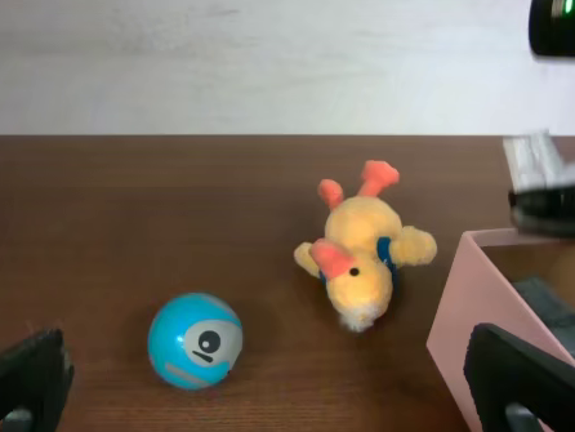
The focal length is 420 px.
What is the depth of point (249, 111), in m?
0.602
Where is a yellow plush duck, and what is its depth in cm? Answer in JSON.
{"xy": [355, 258], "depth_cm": 31.3}
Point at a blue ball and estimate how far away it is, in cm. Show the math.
Position in the image: (195, 337)
Edge pixels: (172, 384), (216, 298)
Size in pixels = √((216 - 172)² + (384 - 298)²) = 97 px
True size ≈ 5.5 cm
Depth = focal length · true size / size in pixels = 420 · 5.5 / 97 = 23.8 cm
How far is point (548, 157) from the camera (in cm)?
21.5
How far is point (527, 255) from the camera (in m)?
0.240
